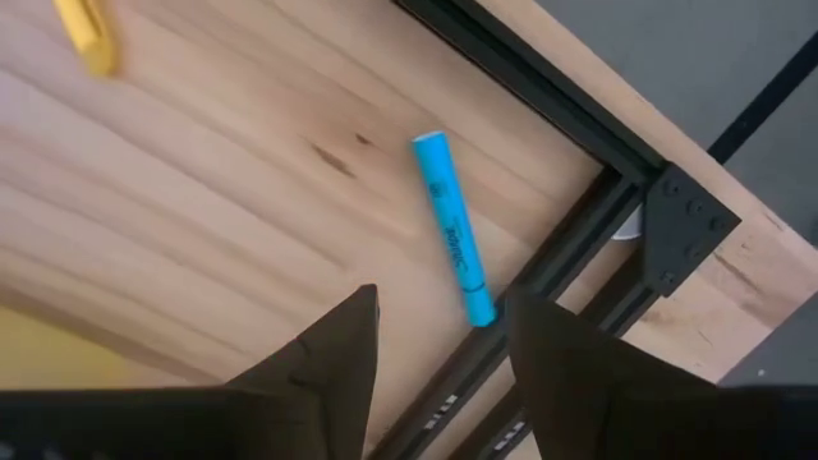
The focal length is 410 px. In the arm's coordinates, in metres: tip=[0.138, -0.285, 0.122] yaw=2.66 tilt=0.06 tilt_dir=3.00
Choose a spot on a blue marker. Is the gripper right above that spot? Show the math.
Blue marker: at (432, 153)
Spot straight below the gripper: (409, 188)
Error right in the picture ≈ 0.011 m
Error up in the picture ≈ 0.023 m
Picture right, in the arm's axes = (cos(yaw), sin(yaw)) = (cos(2.66), sin(2.66)) = (-0.886, 0.463)
Picture up, in the arm's axes = (-sin(yaw), cos(yaw)) = (-0.463, -0.886)
Move = error right × picture right + error up × picture up = 0.011 × (-0.886, 0.463) + 0.023 × (-0.463, -0.886) = (-0.020, -0.015) m
Target = tip + move = (0.138, -0.285) + (-0.020, -0.015) = (0.118, -0.300) m
Length of the move = √((-0.020)² + (-0.015)²) = 0.025 m
Lined up (within 0.02 m)? 0.025 ≥ 0.02, so no
